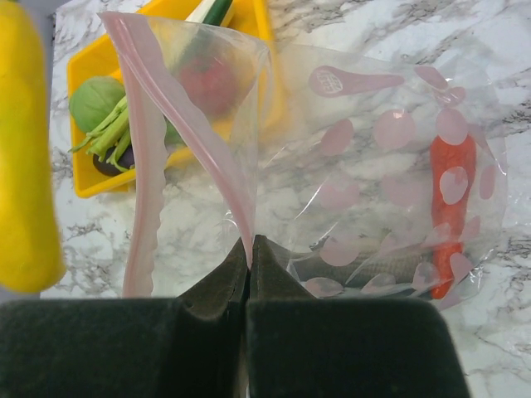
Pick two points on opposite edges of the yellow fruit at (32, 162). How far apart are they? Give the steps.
Actual size ≈ 13.5 cm
Opposite edges: (32, 23), (32, 292)
Size in the image = 292 − 23 = 269 px
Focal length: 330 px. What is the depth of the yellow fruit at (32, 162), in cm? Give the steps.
Distance = focal length × actual size / size in the image = 330 × 13.5 / 269 = 16.6 cm
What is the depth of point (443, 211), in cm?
32.1
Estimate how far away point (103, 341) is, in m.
0.03
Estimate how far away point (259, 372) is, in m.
0.03
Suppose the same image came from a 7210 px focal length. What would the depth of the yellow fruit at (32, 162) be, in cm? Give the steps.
Distance = focal length × actual size / size in the image = 7210 × 13.5 / 269 = 361.8 cm
